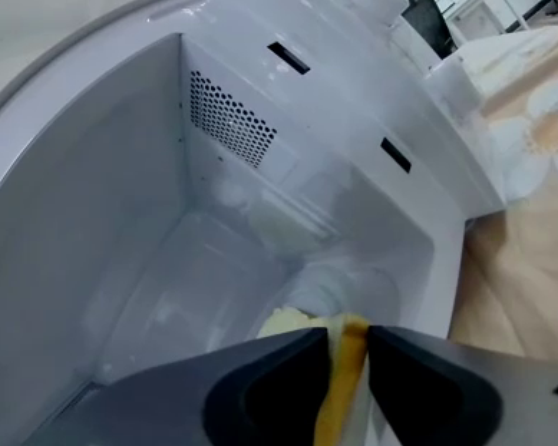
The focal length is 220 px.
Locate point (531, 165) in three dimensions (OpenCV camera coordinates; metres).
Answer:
(0.203, -0.049, 0.096)

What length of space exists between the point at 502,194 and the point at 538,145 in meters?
0.082

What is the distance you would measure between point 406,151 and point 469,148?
40 millimetres

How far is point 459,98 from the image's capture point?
3.39 inches

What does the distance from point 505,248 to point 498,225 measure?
0.022 m

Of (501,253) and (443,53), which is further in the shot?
(443,53)

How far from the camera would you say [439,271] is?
104 mm

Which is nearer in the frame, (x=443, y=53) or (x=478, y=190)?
(x=478, y=190)

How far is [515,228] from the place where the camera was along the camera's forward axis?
0.096 m

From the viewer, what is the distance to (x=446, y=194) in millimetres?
120

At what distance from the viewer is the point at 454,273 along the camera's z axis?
0.107m

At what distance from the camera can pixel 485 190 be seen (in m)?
0.099

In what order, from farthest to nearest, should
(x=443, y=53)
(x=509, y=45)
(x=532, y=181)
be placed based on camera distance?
(x=443, y=53) → (x=509, y=45) → (x=532, y=181)

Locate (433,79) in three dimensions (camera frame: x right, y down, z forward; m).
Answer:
(0.086, -0.087, 0.090)

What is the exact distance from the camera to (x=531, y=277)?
0.244 ft

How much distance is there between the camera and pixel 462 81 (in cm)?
7.9

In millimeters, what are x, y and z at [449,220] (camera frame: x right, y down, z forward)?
(114, -1, 116)

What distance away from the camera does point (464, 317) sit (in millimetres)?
109

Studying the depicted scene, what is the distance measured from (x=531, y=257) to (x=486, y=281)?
0.037m

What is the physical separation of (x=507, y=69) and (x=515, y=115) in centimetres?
13.5

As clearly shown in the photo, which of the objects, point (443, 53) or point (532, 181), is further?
point (443, 53)

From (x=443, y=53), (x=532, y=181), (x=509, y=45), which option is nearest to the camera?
(x=532, y=181)
